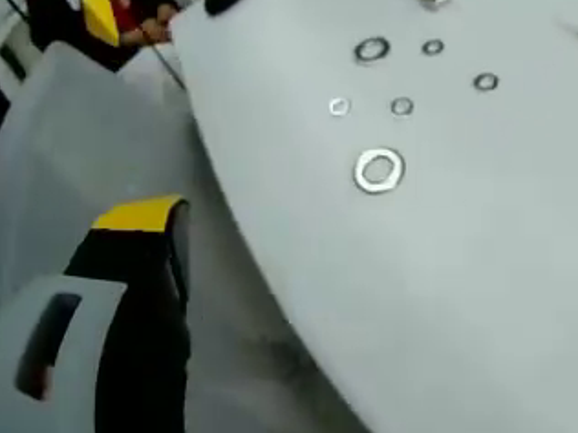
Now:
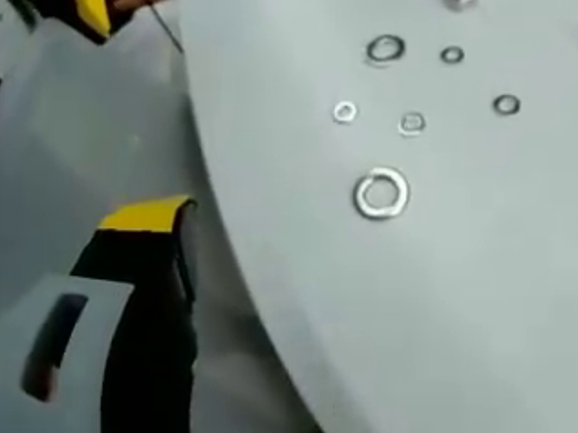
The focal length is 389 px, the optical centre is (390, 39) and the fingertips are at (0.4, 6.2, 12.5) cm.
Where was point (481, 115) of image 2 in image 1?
[464, 94]
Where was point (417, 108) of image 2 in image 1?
[405, 94]
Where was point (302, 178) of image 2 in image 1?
[303, 167]
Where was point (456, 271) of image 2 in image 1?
[453, 233]
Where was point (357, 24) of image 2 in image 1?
[344, 32]
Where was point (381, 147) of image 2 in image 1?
[374, 131]
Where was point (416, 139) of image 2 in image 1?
[406, 121]
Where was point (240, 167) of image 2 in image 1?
[245, 168]
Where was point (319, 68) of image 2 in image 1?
[312, 73]
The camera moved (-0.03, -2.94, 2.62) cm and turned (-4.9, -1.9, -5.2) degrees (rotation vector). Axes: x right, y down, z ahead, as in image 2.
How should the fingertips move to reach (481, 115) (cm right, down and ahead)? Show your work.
In image 1: (464, 94)
Lens distortion: small
With the camera's turn undone = (464, 94) rotated by (4.9, 1.9, 5.2) degrees = (473, 68)
Shift in y = 68 - 115 = -47 px
Pixels from centre = 68 - 39 = 29 px
Depth = (focal length * move down - pixels from centre * move ahead) / shift = (389 * (-2.94) - 29 * 2.62) / (-47) = (-1143.66 - 75.98) / (-47) = -1219.64 / (-47) = 25.9 cm
Right of the camera ≈ 6.3 cm
Down from the camera ≈ 5.2 cm
From the fingertips = (right, down, depth) - fingertips = (6.3, 5.2, 25.9) - (0.4, 6.2, 12.5) = (5.9, -1.0, 13.4) cm
Between the fingers? no
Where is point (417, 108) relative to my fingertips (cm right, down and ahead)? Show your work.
In image 1: (405, 94)
Lens distortion: small
With the camera's turn undone = (405, 94) rotated by (4.9, 1.9, 5.2) degrees = (414, 62)
Shift in y = 62 - 108 = -46 px
Pixels from centre = 62 - 39 = 23 px
Depth = (focal length * move down - pixels from centre * move ahead) / shift = (389 * (-2.94) - 23 * 2.62) / (-46) = (-1143.66 - 60.26) / (-46) = -1203.92 / (-46) = 26.2 cm
Right of the camera = (x - centre x) * depth / focal length = (417 - 390) * 26.2 / 389 = 1.8 cm
Down from the camera = (y - centre y) * depth / focal length = (108 - 39) * 26.2 / 389 = 4.6 cm
From the fingertips = (right, down, depth) - fingertips = (1.8, 4.6, 26.2) - (0.4, 6.2, 12.5) = (1.4, -1.6, 13.7) cm
Between the fingers? no
